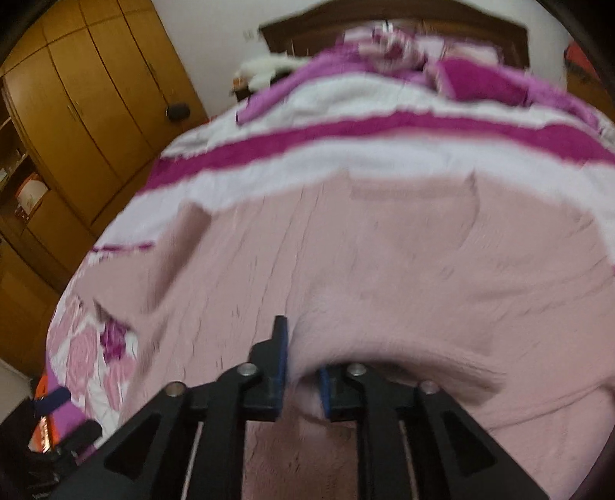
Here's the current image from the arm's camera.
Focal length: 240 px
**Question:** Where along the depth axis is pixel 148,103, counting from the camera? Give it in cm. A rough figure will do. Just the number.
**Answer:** 137

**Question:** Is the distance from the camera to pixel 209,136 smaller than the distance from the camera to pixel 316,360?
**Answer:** No

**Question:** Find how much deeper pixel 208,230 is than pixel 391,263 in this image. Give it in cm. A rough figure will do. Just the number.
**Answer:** 10

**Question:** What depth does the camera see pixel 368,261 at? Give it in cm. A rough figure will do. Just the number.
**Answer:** 18

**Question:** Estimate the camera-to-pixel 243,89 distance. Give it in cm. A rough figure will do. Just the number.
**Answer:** 142

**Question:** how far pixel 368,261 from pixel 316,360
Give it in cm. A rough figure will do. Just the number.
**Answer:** 11

